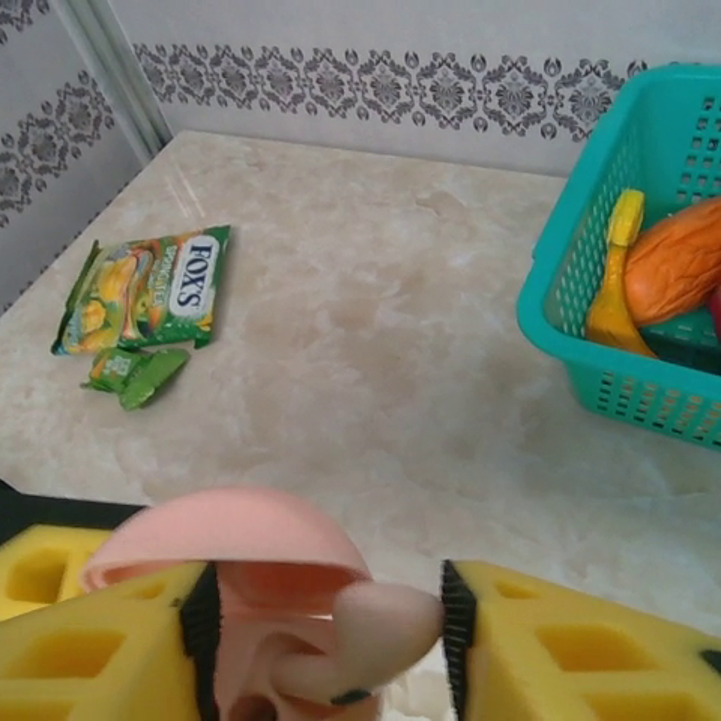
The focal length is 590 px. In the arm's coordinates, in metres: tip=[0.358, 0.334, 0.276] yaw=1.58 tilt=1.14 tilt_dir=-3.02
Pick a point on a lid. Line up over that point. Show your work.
Lid: pixel (230, 541)
Going straight down, the gripper lands at: (331, 590)
Offset right in the image ≈ -0.012 m
Offset up in the image ≈ 0.004 m
Image right, in the arm's axes = (cos(yaw), sin(yaw)) = (cos(1.58), sin(1.58)) = (-0.009, 1.000)
Image up, in the arm's axes = (-sin(yaw), cos(yaw)) = (-1.000, -0.009)
Move = offset right × image right + offset up × image up = -0.012 × (-0.009, 1.000) + 0.004 × (-1.000, -0.009) = (-0.004, -0.012) m
Target = tip + move = (0.358, 0.334) + (-0.004, -0.012) = (0.354, 0.322) m
Distance to move = √((-0.004)² + (-0.012)²) = 0.013 m
Lined up before the move (within 0.02 m)? 0.013 < 0.02, so yes
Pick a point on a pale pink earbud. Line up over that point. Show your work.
Pale pink earbud: pixel (380, 639)
Going straight down, the gripper lands at: (331, 590)
Offset right in the image ≈ 0.008 m
Offset up in the image ≈ -0.008 m
Image right, in the arm's axes = (cos(yaw), sin(yaw)) = (cos(1.58), sin(1.58)) = (-0.009, 1.000)
Image up, in the arm's axes = (-sin(yaw), cos(yaw)) = (-1.000, -0.009)
Move = offset right × image right + offset up × image up = 0.008 × (-0.009, 1.000) + (-0.008) × (-1.000, -0.009) = (0.008, 0.008) m
Target = tip + move = (0.358, 0.334) + (0.008, 0.008) = (0.366, 0.342) m
Distance to move = √(0.008² + 0.008²) = 0.011 m
Lined up before the move (within 0.02 m)? 0.011 < 0.02, so yes
